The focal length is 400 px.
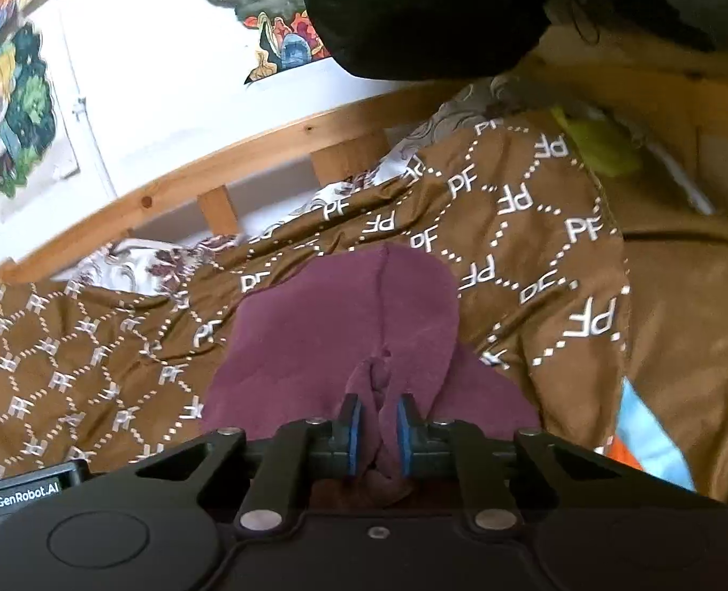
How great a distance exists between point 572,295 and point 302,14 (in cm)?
59.2

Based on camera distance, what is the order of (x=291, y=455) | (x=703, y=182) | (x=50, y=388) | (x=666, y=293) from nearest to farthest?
(x=291, y=455) → (x=666, y=293) → (x=703, y=182) → (x=50, y=388)

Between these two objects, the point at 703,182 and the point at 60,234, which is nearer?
the point at 703,182

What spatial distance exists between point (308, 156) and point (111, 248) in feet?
1.196

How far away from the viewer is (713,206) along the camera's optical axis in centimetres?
25.7

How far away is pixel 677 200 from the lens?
0.898 feet

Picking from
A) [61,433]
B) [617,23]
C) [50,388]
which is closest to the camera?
[617,23]

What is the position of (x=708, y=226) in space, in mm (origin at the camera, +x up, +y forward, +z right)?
(56, 217, 260)

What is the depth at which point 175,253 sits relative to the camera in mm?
595

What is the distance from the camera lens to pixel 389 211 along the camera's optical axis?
41.5 centimetres

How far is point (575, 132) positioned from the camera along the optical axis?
12.98 inches

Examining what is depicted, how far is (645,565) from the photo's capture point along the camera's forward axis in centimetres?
3.6

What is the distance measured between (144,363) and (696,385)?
1.678 feet

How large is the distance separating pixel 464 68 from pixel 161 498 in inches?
16.19

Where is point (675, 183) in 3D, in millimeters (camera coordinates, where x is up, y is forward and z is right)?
(112, 286, 296)

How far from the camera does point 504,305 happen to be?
0.925 feet

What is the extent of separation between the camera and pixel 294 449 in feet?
0.264

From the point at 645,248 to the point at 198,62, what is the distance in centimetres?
66.4

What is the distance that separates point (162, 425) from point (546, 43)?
704 mm

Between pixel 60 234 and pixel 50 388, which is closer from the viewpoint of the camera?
pixel 50 388

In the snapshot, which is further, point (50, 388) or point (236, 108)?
point (236, 108)

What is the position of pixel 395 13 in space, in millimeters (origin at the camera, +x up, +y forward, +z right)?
(248, 286, 25)

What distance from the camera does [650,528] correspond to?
4.4cm
